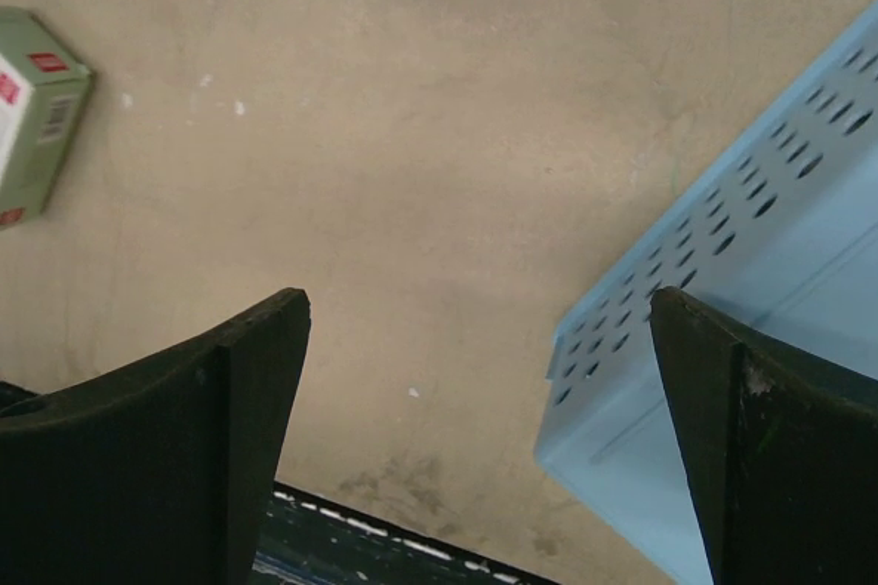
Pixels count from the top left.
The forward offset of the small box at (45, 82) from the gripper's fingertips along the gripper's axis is 14.9 centimeters.
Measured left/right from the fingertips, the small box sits 20.9 centimeters left.
